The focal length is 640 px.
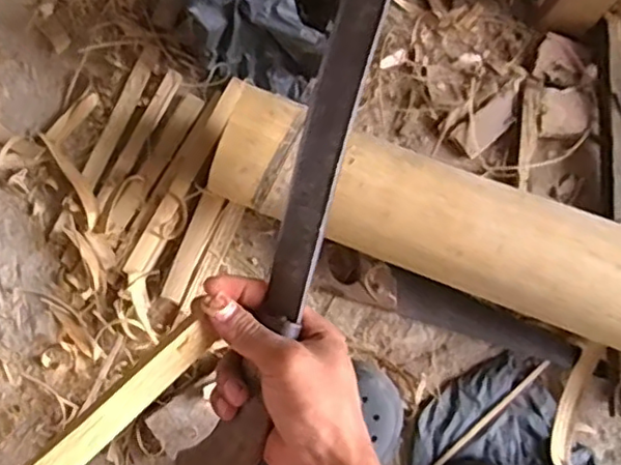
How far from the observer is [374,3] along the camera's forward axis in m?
0.387

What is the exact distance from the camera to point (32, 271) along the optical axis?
2.347 feet

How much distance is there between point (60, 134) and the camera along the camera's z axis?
0.767m

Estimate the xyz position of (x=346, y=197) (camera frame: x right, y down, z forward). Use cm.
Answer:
(2.8, -3.1, 67.3)

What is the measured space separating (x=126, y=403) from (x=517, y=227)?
0.448 meters

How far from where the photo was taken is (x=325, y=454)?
0.348 m

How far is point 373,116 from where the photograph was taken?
0.853 metres

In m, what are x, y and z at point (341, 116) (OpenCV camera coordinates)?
(0.013, -0.064, 0.389)

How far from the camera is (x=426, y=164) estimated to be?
688 millimetres

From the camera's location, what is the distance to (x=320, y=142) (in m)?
0.394

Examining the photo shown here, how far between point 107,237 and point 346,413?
0.465 m

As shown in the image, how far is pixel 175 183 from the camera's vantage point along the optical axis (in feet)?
2.510

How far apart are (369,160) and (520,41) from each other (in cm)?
33.8

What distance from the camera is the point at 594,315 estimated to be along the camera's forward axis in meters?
0.692

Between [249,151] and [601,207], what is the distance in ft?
1.423

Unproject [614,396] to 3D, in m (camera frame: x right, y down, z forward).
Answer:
(0.330, 0.191, 0.794)
